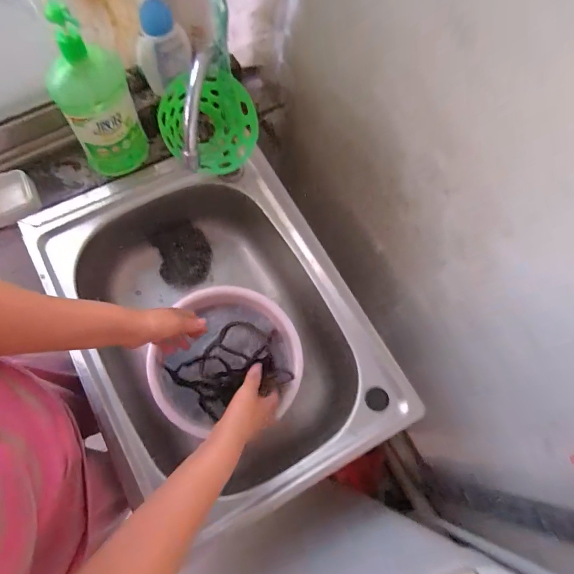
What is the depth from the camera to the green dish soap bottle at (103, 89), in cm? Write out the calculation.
Edges: (47, 2), (132, 172)
True span parallel to the image plane ~ 31.1 cm
Apparent span = sqrt((132 - 47)**2 + (172 - 2)**2) = 190 px
Focal length ~ 360 px
Distance from the camera = focal length * true span / apparent span = 360 * 31.1 / 190 = 58.9 cm
